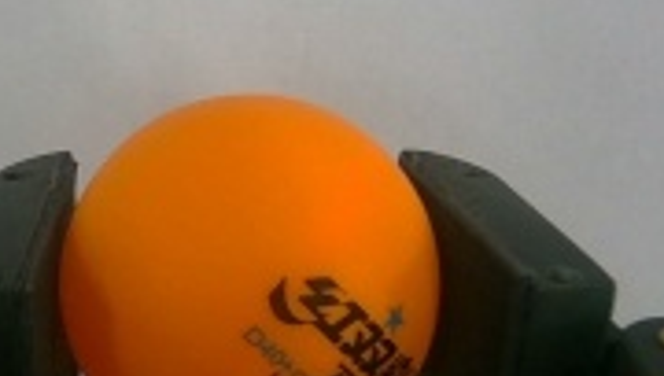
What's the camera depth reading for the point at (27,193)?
About 3.6 inches
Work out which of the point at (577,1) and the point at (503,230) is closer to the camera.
The point at (503,230)
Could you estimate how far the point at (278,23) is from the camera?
About 5.1 inches
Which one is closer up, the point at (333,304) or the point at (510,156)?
The point at (333,304)
